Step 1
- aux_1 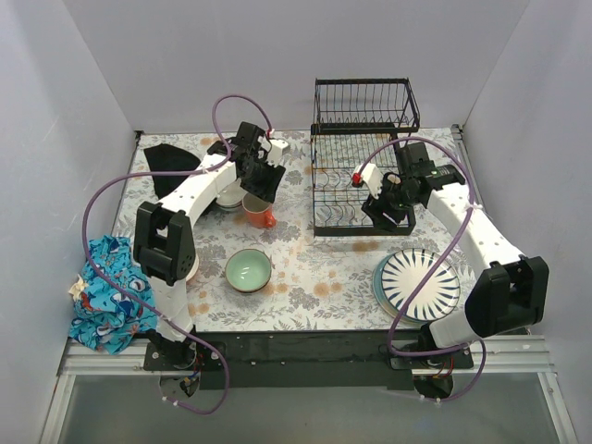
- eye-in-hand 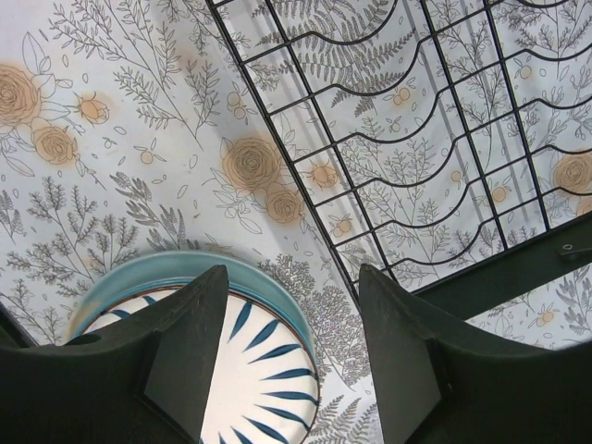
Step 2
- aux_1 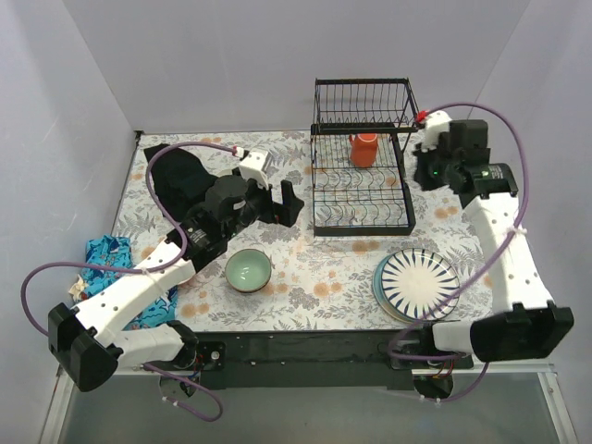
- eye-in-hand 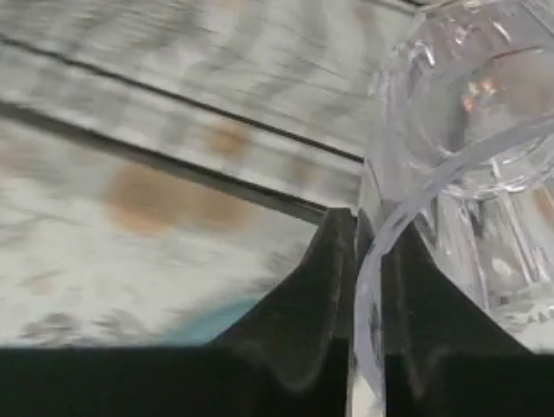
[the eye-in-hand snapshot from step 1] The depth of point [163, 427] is eight centimetres.
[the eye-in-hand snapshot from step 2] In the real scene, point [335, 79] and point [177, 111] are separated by nine centimetres, point to point.
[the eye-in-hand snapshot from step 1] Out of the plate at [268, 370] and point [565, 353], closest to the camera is point [565, 353].
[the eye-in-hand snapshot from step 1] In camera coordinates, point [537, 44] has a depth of twenty-six centimetres.
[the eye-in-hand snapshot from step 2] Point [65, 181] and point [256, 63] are thirteen centimetres apart.
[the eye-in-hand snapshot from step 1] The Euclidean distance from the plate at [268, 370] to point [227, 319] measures six centimetres.
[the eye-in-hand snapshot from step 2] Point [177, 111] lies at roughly forty-one centimetres from the camera.
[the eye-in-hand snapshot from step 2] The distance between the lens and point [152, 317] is forty-two centimetres.
